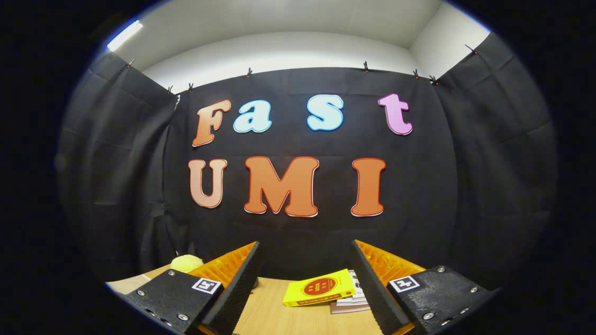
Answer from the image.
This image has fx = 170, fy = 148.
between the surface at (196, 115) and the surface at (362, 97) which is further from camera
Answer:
the surface at (196, 115)
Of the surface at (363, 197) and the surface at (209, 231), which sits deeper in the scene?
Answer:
the surface at (209, 231)
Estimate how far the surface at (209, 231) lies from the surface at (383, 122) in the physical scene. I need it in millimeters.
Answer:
around 1177 mm
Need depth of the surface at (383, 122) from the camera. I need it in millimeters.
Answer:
around 780 mm
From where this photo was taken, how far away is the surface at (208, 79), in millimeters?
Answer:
around 1110 mm
